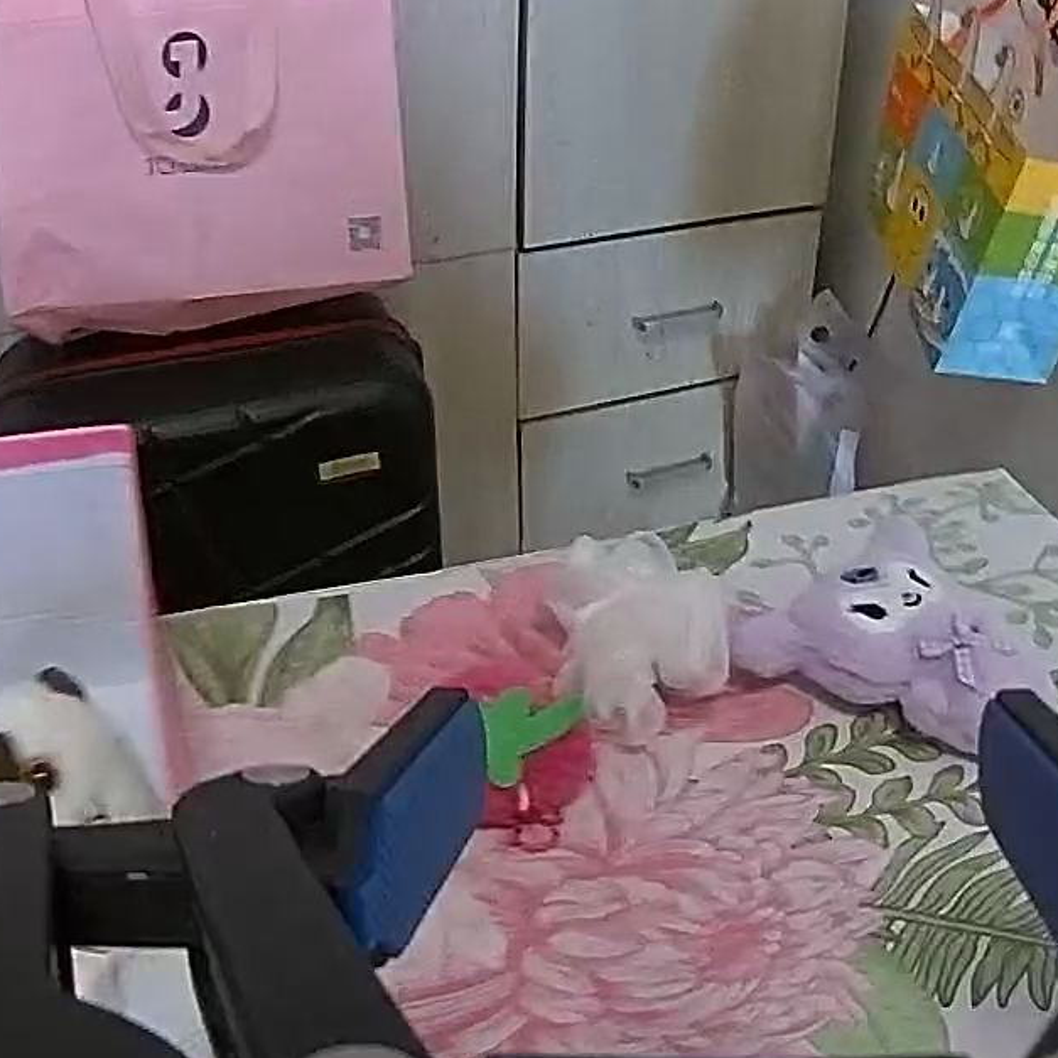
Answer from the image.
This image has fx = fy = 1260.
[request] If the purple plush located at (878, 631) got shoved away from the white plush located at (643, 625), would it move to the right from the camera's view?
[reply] yes
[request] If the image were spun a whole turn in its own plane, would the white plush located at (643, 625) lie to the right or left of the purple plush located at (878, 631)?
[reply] left
